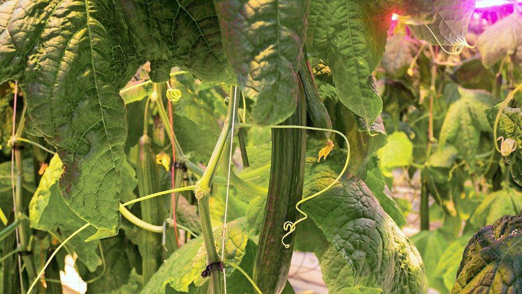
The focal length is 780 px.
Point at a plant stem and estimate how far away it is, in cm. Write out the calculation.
Location: (23, 222)
Opposite edges: (15, 147), (30, 280)
Size in the image = sqrt((30 - 15)**2 + (280 - 147)**2) = 134 px
Physical size ~ 24.6 cm
Depth = focal length * physical size / size in the image = 780 * 24.6 / 134 = 143.2 cm
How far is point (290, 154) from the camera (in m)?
0.981
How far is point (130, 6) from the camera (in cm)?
91.3
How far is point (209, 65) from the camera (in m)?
0.932
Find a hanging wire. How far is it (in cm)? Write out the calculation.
Location: (172, 167)
Opposite edges: (167, 80), (178, 247)
Size in the image = sqrt((178 - 167)**2 + (247 - 80)**2) = 167 px
Physical size ~ 28.7 cm
Depth = focal length * physical size / size in the image = 780 * 28.7 / 167 = 134.0 cm
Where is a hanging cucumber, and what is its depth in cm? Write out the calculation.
Location: (150, 204)
Opposite edges: (147, 281), (153, 85)
Size in the image = sqrt((153 - 147)**2 + (281 - 85)**2) = 196 px
Physical size ~ 33.3 cm
Depth = focal length * physical size / size in the image = 780 * 33.3 / 196 = 132.5 cm
